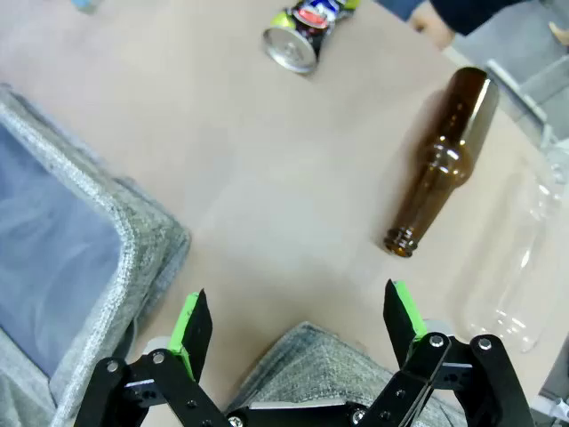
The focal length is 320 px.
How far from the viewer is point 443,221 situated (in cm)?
26.1

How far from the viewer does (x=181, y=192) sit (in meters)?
0.240

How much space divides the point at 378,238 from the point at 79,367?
22.6cm

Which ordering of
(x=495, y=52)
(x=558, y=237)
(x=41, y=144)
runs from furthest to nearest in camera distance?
(x=495, y=52)
(x=558, y=237)
(x=41, y=144)

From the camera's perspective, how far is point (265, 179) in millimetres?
248

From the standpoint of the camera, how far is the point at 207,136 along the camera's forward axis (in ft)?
0.809

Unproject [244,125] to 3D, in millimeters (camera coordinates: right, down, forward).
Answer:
(-33, -75, 251)

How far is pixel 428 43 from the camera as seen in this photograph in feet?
0.942

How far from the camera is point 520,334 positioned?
10.20 inches

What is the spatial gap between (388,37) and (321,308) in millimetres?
264

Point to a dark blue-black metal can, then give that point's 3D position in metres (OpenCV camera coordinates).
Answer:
(307,27), at (0.018, -0.155, 0.229)

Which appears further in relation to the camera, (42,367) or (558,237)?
(558,237)

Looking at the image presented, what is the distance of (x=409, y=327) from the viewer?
0.113 meters

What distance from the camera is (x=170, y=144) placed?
24.3 cm

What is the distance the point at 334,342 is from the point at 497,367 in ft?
0.550

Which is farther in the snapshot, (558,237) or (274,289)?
(558,237)

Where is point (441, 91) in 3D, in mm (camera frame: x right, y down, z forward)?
(155, -127, 278)

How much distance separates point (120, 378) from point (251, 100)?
225 millimetres
